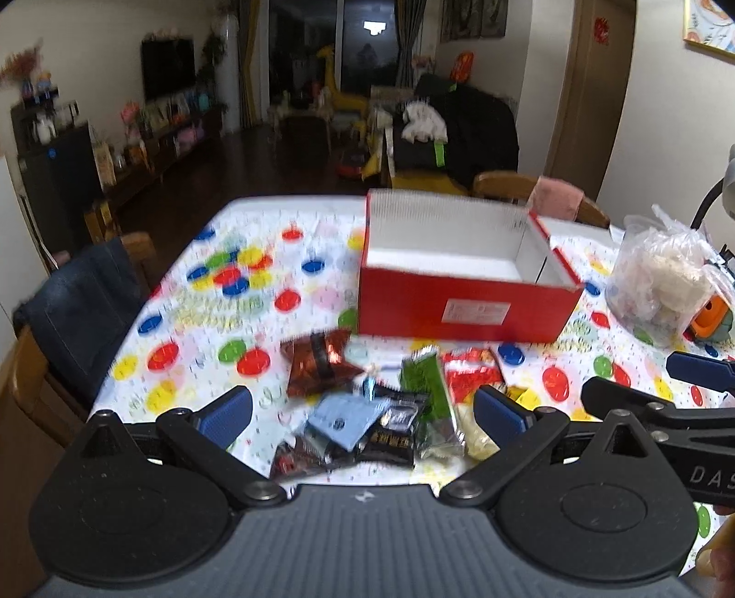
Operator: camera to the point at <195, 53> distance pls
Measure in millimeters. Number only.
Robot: 3016
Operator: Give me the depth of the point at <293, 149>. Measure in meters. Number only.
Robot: 3.345
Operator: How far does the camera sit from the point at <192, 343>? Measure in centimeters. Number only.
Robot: 41.6
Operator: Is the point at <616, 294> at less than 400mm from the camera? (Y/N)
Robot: N
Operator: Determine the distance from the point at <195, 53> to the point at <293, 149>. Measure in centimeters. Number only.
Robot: 202.6
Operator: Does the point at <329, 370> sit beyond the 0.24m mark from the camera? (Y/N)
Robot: Y
